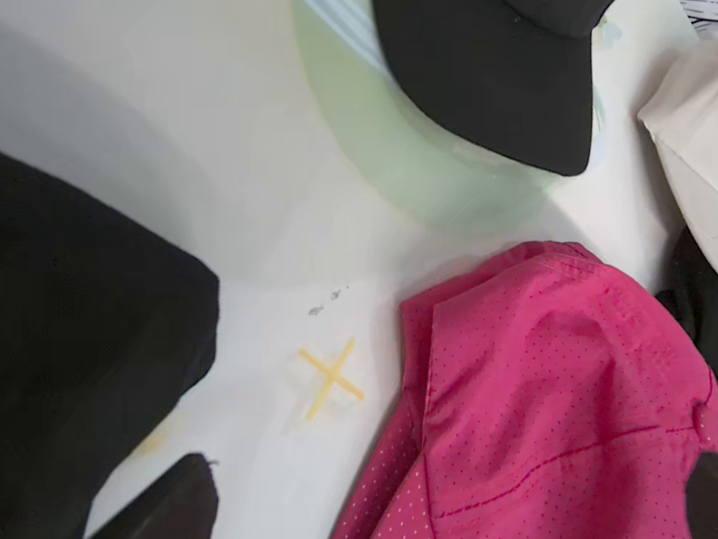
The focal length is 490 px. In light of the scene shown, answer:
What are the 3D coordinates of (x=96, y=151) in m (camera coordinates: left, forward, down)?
(0.078, 0.167, -0.036)

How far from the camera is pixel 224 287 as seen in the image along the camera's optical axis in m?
0.184

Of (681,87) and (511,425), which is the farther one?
(681,87)

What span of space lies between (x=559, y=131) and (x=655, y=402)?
14.8cm

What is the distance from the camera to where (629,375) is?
220 mm

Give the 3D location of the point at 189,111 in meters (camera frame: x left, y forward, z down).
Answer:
(0.057, 0.181, -0.053)

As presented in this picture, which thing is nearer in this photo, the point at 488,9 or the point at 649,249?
the point at 488,9

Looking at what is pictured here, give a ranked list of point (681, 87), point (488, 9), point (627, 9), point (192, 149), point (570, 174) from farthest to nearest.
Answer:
point (627, 9) > point (681, 87) > point (570, 174) > point (488, 9) > point (192, 149)

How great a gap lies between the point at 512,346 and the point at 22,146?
0.184 metres

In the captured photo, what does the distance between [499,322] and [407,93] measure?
0.106 meters

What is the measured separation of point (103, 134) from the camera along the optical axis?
16.8 cm

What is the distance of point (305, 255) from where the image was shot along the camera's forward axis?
200 millimetres

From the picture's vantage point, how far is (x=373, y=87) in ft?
0.713

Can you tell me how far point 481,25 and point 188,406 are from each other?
0.201m

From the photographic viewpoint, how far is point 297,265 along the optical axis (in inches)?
7.78

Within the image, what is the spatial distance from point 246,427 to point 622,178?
286mm

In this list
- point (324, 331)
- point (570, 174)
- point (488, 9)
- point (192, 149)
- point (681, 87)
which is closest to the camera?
point (192, 149)

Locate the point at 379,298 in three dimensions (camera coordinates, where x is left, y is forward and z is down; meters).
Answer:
(-0.010, 0.215, 0.011)

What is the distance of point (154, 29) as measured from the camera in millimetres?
176

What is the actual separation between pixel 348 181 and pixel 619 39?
0.891ft

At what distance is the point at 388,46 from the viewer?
218 millimetres

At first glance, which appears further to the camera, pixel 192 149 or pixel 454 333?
pixel 454 333

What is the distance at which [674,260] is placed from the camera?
334 mm
